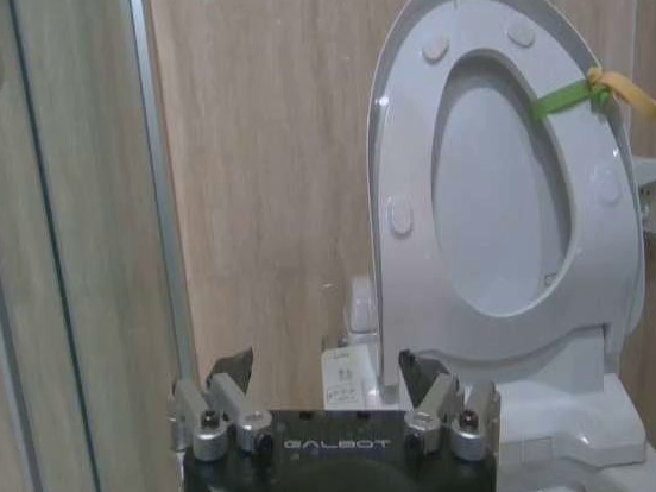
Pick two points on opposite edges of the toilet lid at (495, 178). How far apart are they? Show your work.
Actual size: about 37.2 cm
Opposite edges: (369, 185), (630, 172)
Size in the image = sqrt((630 - 369)^2 + (185 - 172)^2) = 261 px
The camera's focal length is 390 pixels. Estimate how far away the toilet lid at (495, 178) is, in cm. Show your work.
Depth = focal length * actual size / size in the image = 390 * 37.2 / 261 = 55.6 cm
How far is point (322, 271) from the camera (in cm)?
91.3
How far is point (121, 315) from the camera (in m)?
0.799
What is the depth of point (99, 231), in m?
0.718
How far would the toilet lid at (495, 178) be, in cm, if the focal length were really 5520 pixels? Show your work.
Depth = focal length * actual size / size in the image = 5520 * 37.2 / 261 = 786.8 cm
